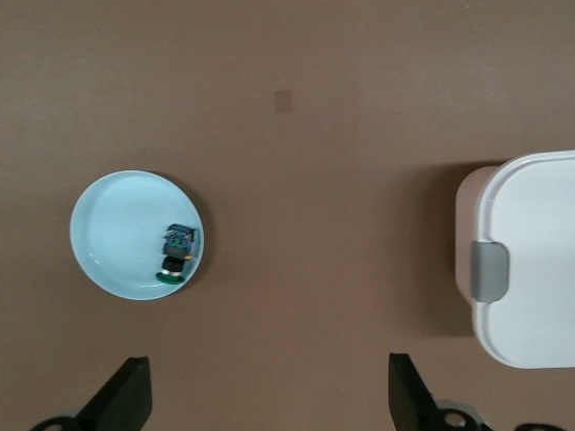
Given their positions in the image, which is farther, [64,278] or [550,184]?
[64,278]

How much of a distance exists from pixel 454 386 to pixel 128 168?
575mm

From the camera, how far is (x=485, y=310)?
0.421 metres

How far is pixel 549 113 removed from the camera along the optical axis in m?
0.520

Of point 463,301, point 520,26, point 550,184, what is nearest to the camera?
point 550,184

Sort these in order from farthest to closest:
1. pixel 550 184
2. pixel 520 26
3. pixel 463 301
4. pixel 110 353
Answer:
1. pixel 110 353
2. pixel 463 301
3. pixel 520 26
4. pixel 550 184

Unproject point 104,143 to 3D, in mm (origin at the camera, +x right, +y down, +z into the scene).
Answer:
(-251, -99, 555)

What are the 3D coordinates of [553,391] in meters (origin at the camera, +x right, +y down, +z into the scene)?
(0.400, 0.264, 0.594)

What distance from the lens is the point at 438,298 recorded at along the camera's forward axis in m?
0.577

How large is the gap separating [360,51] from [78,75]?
0.376 m

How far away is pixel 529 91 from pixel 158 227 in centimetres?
53.5

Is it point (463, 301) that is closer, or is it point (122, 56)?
point (122, 56)

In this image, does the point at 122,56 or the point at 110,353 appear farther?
the point at 110,353

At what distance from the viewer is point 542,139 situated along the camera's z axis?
52.7 centimetres

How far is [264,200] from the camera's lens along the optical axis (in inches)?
22.09

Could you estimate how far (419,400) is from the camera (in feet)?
0.377

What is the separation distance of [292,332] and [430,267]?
22.2 centimetres

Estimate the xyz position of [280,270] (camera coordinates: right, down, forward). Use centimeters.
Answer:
(-1.0, 7.9, 57.9)

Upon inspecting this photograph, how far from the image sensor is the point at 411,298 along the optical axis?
0.579 metres

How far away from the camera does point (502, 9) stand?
50.0 centimetres

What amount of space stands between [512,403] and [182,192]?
0.580 m

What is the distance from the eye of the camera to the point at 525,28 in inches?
19.78

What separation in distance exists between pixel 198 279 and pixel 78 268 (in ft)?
0.577
